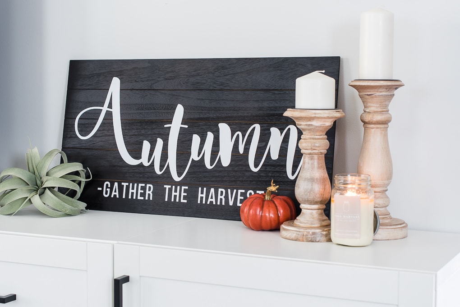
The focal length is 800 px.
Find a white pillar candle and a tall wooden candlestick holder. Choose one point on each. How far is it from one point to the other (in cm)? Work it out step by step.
White pillar candle: pixel (375, 44), depth ≈ 156.2 cm
Tall wooden candlestick holder: pixel (379, 150), depth ≈ 157.8 cm
Gap in the image plane ≈ 20.7 cm
Depth gap = 157.8 - 156.2 = 1.6 cm
Distance = sqrt(gap in the image plane^2 + depth gap^2) = sqrt(20.7^2 + 1.6^2) = 20.8 cm
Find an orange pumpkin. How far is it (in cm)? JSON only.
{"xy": [267, 210], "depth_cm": 161.5}
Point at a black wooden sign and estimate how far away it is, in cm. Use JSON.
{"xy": [186, 132], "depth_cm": 182.5}
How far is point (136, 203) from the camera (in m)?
1.846
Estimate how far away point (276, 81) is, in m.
1.755
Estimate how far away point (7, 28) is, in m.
2.043
